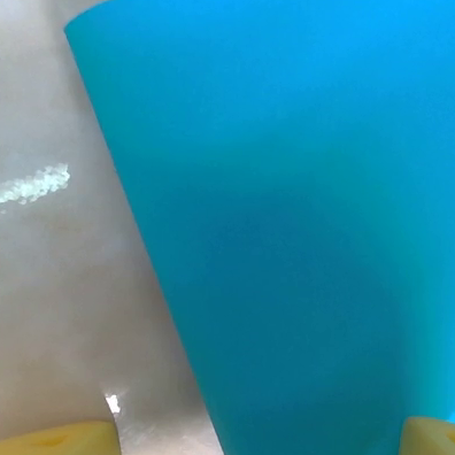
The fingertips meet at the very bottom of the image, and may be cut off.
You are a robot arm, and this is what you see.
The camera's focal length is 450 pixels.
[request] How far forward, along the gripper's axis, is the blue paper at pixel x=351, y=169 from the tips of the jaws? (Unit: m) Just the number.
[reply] 0.008
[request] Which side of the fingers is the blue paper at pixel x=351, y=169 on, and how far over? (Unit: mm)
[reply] 16 right
